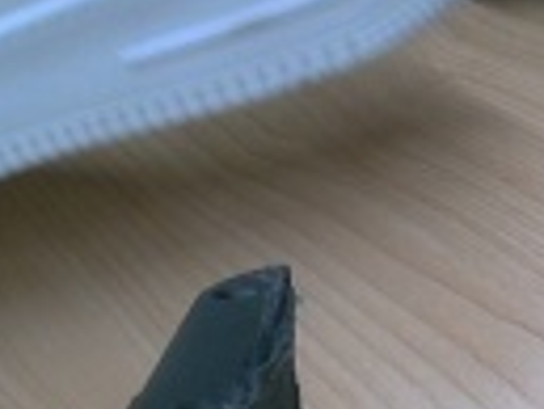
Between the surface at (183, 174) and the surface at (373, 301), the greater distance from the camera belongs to the surface at (183, 174).
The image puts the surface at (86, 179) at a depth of thirty-three centimetres.
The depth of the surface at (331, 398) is twenty-three centimetres.
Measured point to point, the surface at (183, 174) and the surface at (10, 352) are eight centimetres apart.
